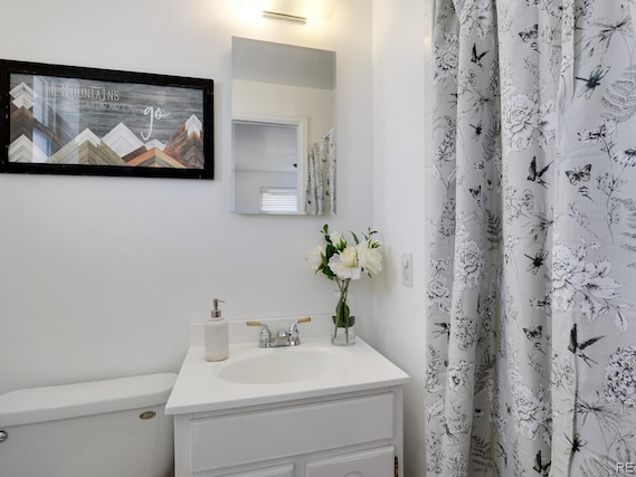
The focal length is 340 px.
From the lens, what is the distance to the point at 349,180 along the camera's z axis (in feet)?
4.86

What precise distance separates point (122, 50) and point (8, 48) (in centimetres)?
34

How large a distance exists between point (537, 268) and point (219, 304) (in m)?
1.07

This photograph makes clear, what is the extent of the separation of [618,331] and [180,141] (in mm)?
1364

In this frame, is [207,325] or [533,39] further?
[207,325]

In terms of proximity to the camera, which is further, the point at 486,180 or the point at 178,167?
the point at 178,167

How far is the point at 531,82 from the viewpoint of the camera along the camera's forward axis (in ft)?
2.23

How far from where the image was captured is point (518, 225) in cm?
69

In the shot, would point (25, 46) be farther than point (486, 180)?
Yes

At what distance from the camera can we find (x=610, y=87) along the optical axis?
1.73 ft

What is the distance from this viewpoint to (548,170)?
26.4 inches

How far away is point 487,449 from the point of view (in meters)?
0.84

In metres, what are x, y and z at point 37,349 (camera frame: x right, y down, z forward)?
(-0.95, 0.38, 1.20)

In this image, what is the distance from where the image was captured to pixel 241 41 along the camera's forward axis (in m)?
1.36

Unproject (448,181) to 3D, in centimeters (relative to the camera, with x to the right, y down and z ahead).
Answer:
(35, -15, 90)

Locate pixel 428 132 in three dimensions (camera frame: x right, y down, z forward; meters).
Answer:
(0.34, -0.33, 1.05)

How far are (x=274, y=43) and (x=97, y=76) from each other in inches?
25.9

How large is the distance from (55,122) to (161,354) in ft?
2.94

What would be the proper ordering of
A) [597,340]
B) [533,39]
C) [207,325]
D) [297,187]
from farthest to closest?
[297,187] > [207,325] > [533,39] > [597,340]

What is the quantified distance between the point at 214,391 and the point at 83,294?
2.15 feet

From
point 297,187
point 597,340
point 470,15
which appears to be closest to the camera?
point 597,340

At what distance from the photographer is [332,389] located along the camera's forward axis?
0.94m

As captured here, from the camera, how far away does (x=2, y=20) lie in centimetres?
119
